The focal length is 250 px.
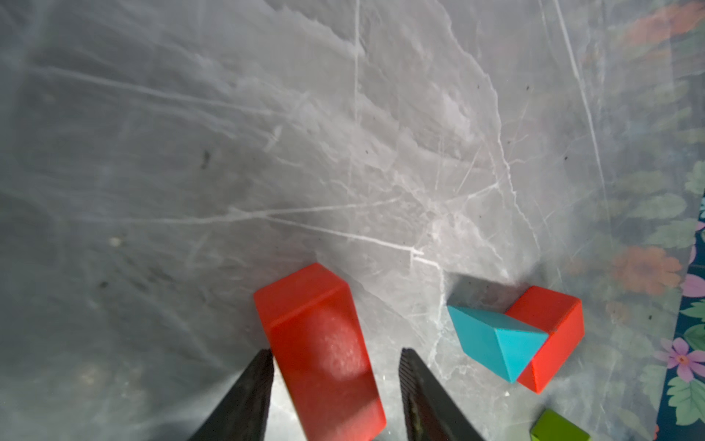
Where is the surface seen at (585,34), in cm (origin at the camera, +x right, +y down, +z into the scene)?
(18.4, -13.3, 18.8)

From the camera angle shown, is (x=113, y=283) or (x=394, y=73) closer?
(x=113, y=283)

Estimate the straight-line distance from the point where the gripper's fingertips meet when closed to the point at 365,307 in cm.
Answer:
3.0

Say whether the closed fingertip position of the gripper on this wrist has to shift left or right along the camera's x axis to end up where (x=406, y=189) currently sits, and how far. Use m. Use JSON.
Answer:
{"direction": "right", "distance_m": 0.031}

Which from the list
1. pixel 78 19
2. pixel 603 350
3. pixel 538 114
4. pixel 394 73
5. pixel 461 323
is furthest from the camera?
pixel 603 350

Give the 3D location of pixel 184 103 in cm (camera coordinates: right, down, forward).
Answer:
(-5.4, -3.7, 8.3)

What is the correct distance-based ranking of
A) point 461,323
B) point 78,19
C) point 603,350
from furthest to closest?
point 603,350
point 461,323
point 78,19

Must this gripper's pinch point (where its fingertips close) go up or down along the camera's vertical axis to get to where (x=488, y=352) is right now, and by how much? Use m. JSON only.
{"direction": "down", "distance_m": 0.018}

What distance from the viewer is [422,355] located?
142mm

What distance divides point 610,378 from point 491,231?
11.09 inches

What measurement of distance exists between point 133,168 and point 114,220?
16mm

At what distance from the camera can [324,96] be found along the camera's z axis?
0.103 meters

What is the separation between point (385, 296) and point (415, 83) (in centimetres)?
10.1

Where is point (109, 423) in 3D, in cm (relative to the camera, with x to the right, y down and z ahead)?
(-7.9, 6.3, 8.2)

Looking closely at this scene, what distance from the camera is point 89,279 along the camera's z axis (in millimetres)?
76

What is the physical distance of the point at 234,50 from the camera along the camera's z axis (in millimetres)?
88

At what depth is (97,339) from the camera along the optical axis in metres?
0.078

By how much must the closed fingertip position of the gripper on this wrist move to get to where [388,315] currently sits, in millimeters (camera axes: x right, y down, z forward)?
(22, -4, 33)

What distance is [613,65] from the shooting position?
0.213m

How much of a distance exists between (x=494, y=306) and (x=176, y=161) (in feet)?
0.637

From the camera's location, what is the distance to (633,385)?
1.018 feet

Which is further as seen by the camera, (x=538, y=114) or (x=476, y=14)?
(x=538, y=114)

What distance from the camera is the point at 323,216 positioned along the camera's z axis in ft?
0.355

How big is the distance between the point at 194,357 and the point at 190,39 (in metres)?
0.104

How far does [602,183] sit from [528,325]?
0.170m

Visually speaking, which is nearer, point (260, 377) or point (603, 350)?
point (260, 377)

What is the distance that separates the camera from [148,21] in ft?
0.252
